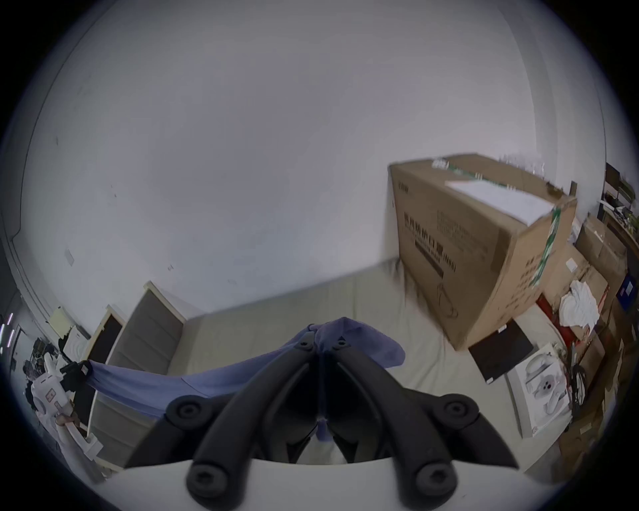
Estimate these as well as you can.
Farther one, the surface at (337,259) or the surface at (468,282)?
Answer: surface at (337,259)
Which is the far one, the surface at (378,151) or the surface at (173,358)?
Answer: surface at (173,358)
More than 50 cm between the camera and the surface at (256,227)? Return a boolean.
Answer: True
What's the distance to the surface at (438,198) from the camera position in centimeters? A rough figure will do. Leave out the unit.
Answer: 47
